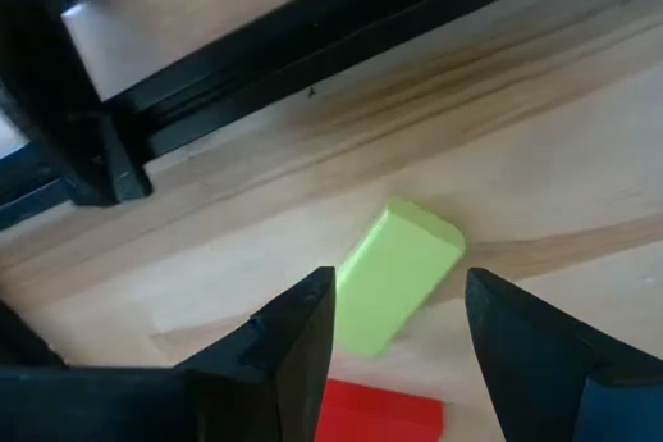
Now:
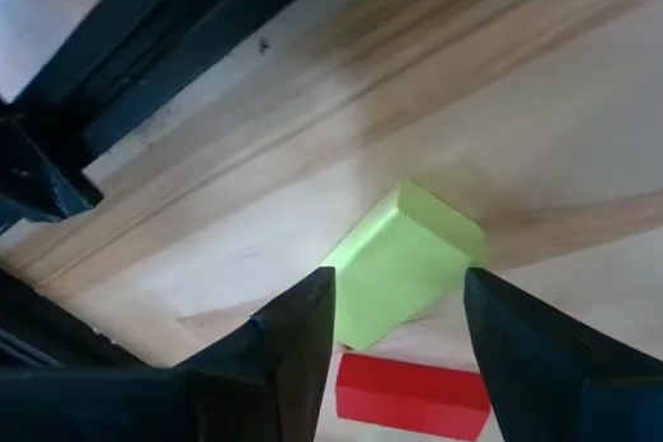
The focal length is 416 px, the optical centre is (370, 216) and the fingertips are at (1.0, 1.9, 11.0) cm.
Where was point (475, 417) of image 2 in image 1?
[430, 432]
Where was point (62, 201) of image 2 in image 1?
[119, 188]
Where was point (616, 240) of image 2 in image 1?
[548, 272]
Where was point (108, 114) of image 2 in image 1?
[173, 127]
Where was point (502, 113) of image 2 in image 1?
[480, 162]
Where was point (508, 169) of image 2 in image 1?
[480, 205]
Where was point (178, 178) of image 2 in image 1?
[205, 190]
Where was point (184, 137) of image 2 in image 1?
[221, 155]
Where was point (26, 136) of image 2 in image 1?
[112, 129]
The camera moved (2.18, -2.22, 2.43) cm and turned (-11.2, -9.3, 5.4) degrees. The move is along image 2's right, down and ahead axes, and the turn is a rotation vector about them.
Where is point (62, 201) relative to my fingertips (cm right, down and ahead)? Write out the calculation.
In image 1: (119, 188)
Lens distortion: small
Without the rotation = (119, 188) rotated by (11.2, 9.3, -5.4) degrees = (193, 130)
Shift in x = 193 - 62 = 131 px
Pixels from centre = 193 - 370 = -177 px
Depth = (focal length × move right - pixels from centre × move ahead) / shift = (416 × 2.18 - (-177) × 2.43) / 131 = (906.88 - (-430.11)) / 131 = 1336.99 / 131 = 10.2 cm
Right of the camera ≈ -7.7 cm
Down from the camera ≈ -0.4 cm
Offset = (right, down, depth) - fingertips = (-7.7, -0.4, 10.2) - (1.0, 1.9, 11.0) = (-8.7, -2.3, -0.8) cm
Would closing now pinch that exact spot? no
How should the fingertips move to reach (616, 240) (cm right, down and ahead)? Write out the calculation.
In image 1: (548, 272)
Lens distortion: small
Without the rotation = (548, 272) rotated by (11.2, 9.3, -5.4) degrees = (635, 170)
Shift in y = 170 - 240 = -70 px
Pixels from centre = 170 - 216 = -46 px
Depth = (focal length × move down - pixels from centre × move ahead) / shift = (416 × (-2.22) - (-46) × 2.43) / (-70) = (-923.52 - (-111.78)) / (-70) = -811.74 / (-70) = 11.6 cm
Right of the camera = (x - centre x) × depth / focal length = (616 - 370) × 11.6 / 416 = 6.9 cm
Down from the camera = (y - centre y) × depth / focal length = (240 - 216) × 11.6 / 416 = 0.7 cm
Offset = (right, down, depth) - fingertips = (6.9, 0.7, 11.6) - (1.0, 1.9, 11.0) = (5.9, -1.2, 0.6) cm
Would closing now pinch that exact spot? no
